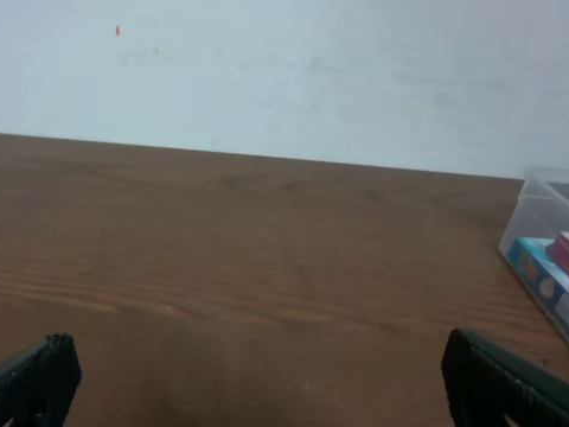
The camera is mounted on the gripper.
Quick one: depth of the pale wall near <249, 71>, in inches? Seen from the camera, the pale wall near <249, 71> lies at a depth of 21.5 in.
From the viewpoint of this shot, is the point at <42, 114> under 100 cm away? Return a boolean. true
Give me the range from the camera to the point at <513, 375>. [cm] Measured from the camera, the point at <513, 375> is 7.4 cm away.
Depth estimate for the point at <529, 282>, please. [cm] The point at <529, 282> lies at roughly 40.5 cm from the camera.
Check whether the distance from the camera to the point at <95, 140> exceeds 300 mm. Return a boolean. true
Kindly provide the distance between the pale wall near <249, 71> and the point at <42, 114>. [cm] In the real scene, the pale wall near <249, 71> and the point at <42, 114> are separated by 33.2 cm, point to point.
